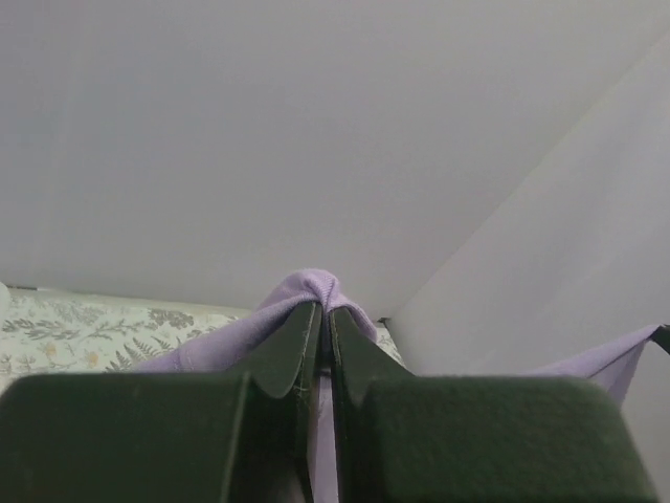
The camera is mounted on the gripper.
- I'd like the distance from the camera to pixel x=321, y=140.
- 66 centimetres.
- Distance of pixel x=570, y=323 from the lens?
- 76 centimetres.
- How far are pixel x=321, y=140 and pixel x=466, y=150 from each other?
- 30 centimetres.
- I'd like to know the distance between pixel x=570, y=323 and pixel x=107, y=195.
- 83 centimetres.
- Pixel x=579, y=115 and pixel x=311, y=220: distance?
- 58 centimetres.
